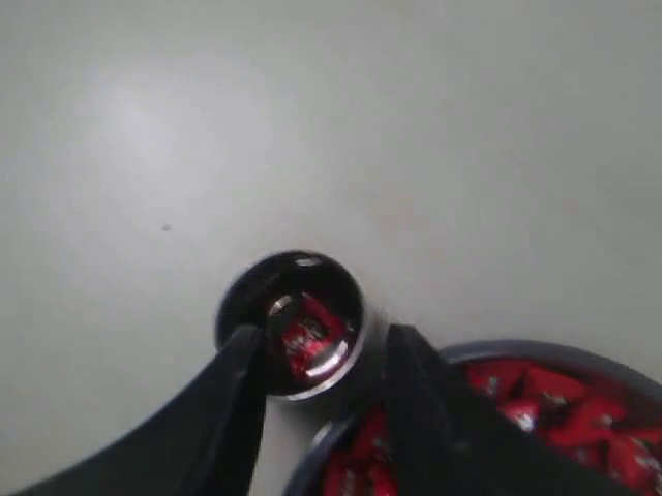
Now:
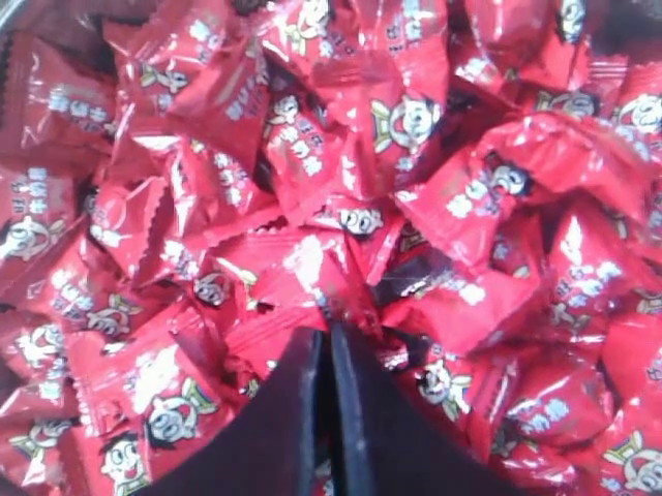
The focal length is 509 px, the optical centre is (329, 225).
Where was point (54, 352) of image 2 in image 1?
out of view
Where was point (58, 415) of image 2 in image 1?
out of view
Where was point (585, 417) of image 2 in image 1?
out of view
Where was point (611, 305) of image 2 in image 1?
out of view
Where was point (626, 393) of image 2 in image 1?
out of view
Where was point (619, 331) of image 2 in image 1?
out of view
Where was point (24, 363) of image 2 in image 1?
out of view
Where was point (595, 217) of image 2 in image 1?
out of view
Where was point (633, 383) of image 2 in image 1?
out of view
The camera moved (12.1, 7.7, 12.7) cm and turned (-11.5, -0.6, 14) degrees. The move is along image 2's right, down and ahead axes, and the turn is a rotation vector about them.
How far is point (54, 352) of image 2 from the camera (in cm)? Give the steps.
Match in image 1: out of view, so can't triangulate
Depth ~ 13.7 cm
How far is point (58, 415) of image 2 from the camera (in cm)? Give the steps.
Match in image 1: out of view, so can't triangulate
Depth ~ 13.5 cm
